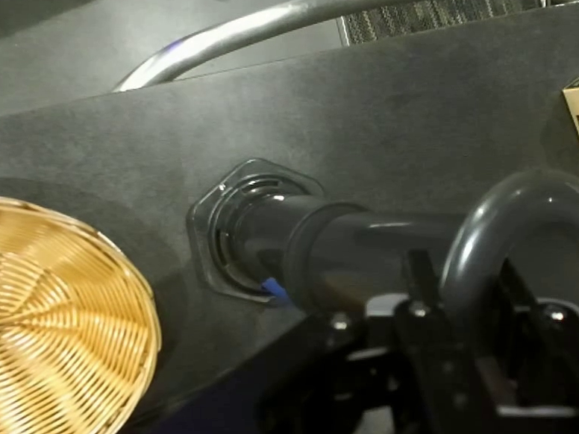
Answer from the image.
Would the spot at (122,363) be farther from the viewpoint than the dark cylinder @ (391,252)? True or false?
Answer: True
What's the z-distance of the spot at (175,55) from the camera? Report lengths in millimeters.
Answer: 434 mm or so.
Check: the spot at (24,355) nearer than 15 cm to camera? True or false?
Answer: False
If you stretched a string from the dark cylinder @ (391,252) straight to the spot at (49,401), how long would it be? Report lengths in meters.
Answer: About 0.234 m.
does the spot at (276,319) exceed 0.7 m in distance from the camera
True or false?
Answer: False
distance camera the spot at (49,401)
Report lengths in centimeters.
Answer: Its depth is about 32.9 cm.
